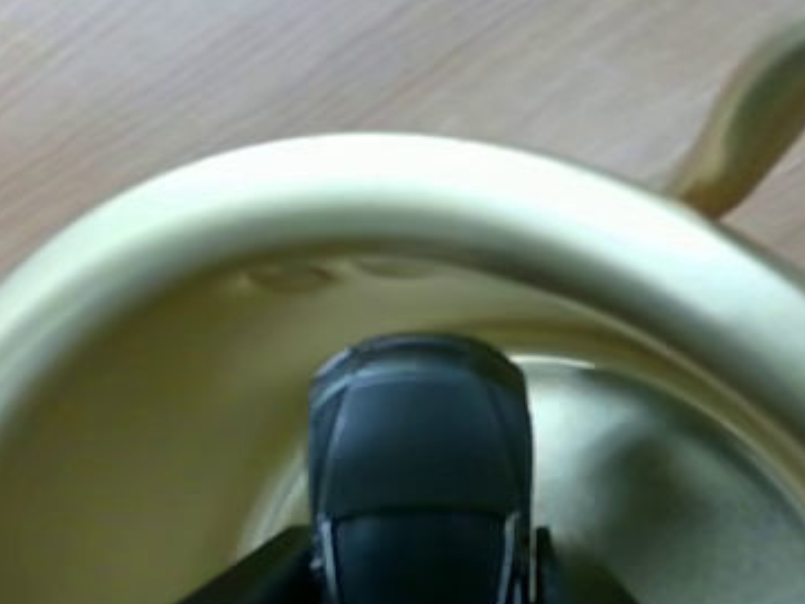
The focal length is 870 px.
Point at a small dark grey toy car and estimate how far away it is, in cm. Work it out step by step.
Position in the image: (417, 562)
Opposite edges: (320, 589), (528, 589)
Apparent size = 528 − 320 = 208 px
Physical size ≈ 2.4 cm
Depth = focal length × physical size / apparent size = 870 × 2.4 / 208 = 10.0 cm
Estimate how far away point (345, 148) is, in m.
0.094
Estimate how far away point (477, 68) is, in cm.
16.1
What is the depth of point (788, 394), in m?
0.077
